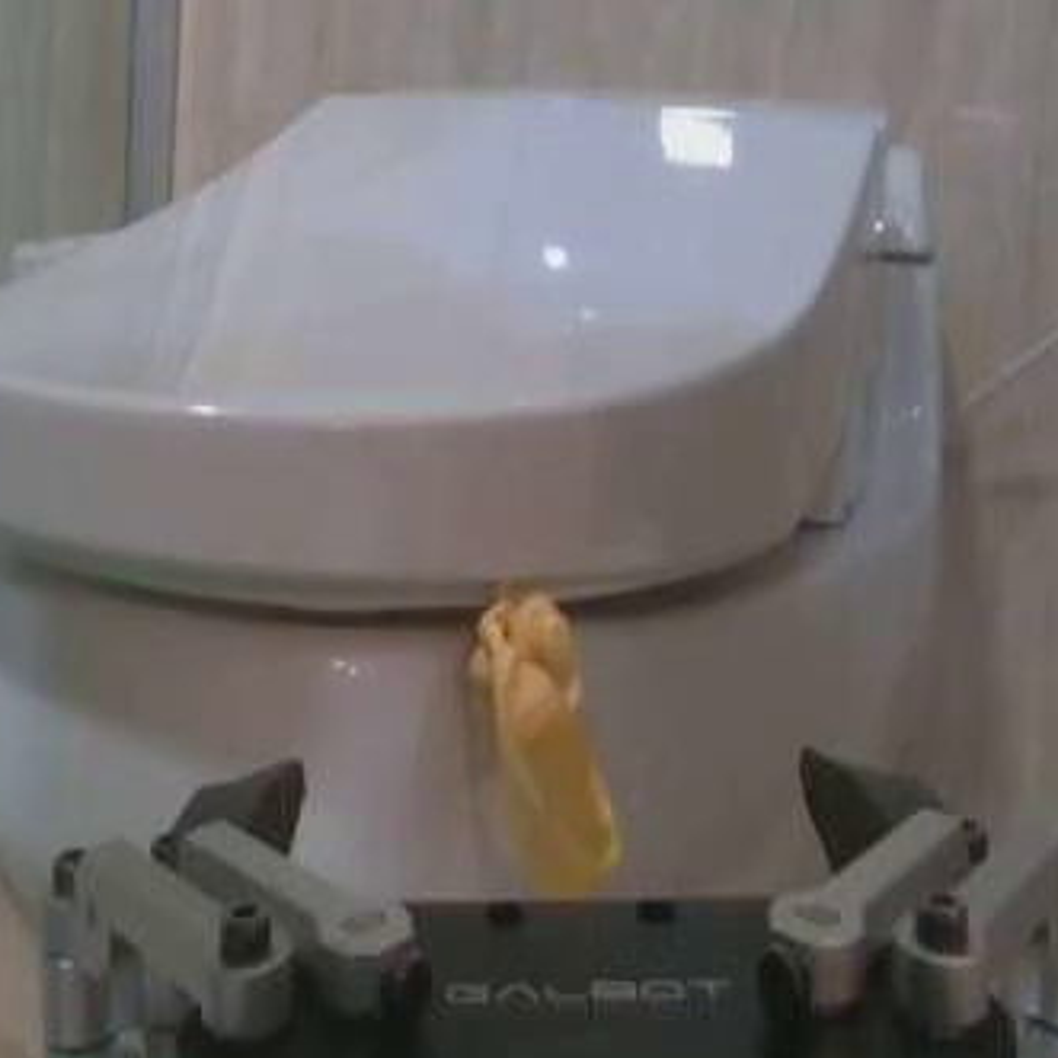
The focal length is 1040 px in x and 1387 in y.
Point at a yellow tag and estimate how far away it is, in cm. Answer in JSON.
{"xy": [541, 730], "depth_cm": 30.5}
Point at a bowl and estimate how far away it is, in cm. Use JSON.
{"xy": [385, 730], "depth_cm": 31.5}
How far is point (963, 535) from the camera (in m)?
0.869
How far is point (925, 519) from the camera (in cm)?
69.3
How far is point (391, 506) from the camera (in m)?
0.304
